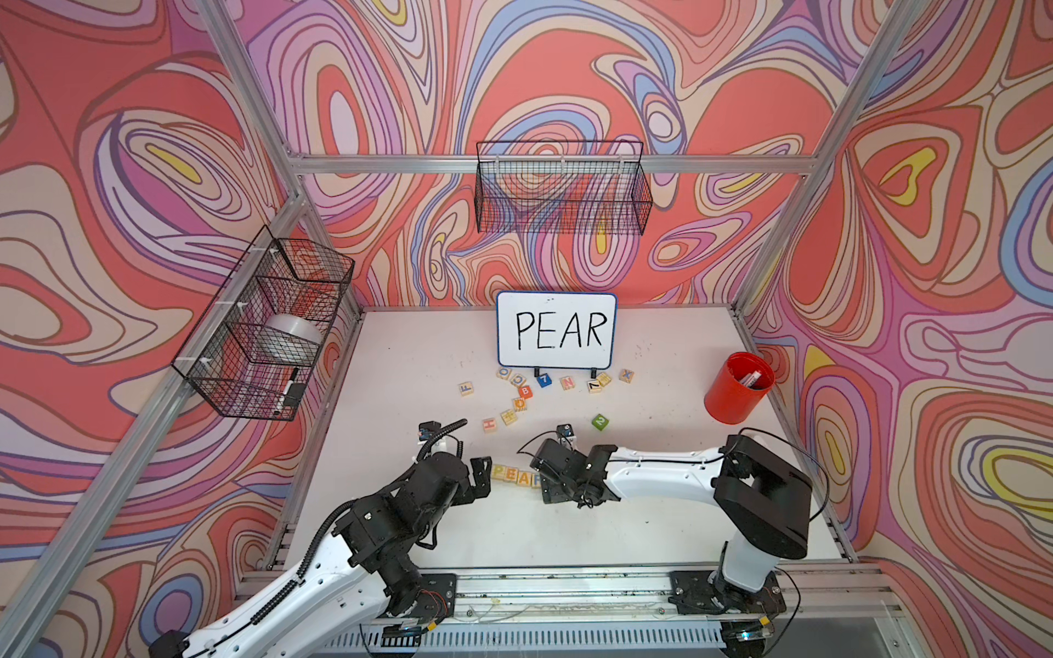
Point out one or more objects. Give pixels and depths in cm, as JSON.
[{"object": "whiteboard with PEAR text", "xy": [536, 330], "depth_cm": 102.4}, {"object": "aluminium front rail", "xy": [570, 597], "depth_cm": 76.6}]
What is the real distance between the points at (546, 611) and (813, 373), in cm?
79.8
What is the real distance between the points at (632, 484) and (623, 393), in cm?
49.4
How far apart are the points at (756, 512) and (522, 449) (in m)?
0.408
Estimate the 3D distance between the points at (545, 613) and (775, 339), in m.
0.899
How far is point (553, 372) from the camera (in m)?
1.061
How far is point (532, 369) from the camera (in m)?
1.062
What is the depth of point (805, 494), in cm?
48.6
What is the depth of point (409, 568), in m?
0.669
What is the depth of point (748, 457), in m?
0.477
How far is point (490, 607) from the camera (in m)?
0.738
